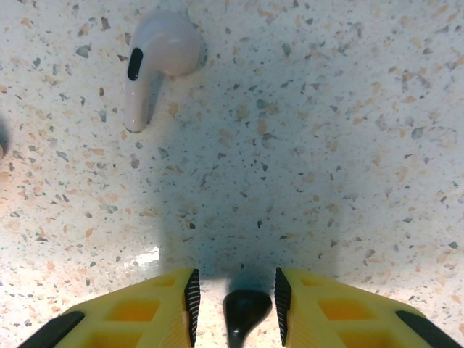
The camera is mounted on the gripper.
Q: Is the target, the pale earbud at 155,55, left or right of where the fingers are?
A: Left.
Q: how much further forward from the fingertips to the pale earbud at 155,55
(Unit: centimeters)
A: Approx. 0.6 cm.
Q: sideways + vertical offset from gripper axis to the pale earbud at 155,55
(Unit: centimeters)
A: 2.0 cm to the left, then 6.8 cm up.
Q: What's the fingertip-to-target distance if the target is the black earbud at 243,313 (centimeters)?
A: Approx. 1.0 cm.
